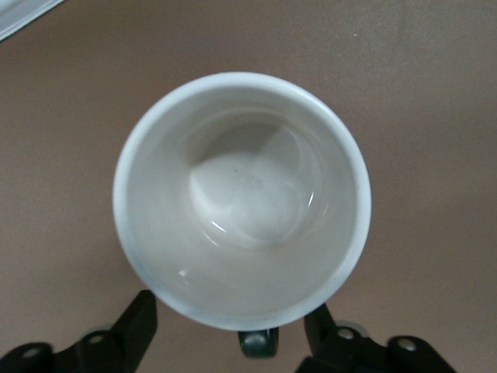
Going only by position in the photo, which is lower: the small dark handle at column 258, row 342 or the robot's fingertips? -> the small dark handle at column 258, row 342
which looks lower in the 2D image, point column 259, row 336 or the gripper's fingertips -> point column 259, row 336
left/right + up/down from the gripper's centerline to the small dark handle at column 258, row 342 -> 0.6 inches to the right and 0.5 inches down
